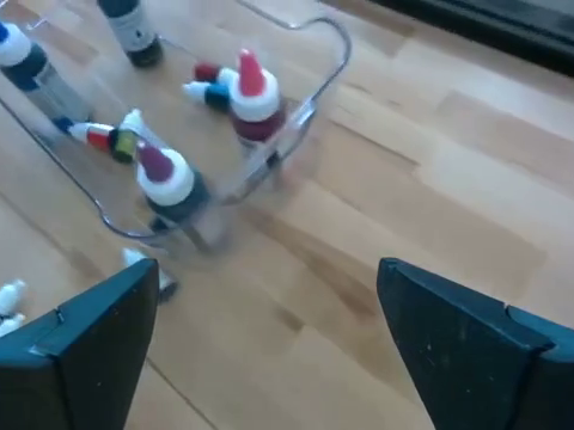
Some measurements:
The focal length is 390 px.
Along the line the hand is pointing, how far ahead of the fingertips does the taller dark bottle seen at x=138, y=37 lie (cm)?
26.1cm
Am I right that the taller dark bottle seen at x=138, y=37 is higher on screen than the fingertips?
yes
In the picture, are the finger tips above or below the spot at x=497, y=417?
above
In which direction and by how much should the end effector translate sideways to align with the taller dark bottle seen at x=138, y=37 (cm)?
9.8cm left
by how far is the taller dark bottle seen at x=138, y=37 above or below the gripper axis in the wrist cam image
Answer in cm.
8.0cm up
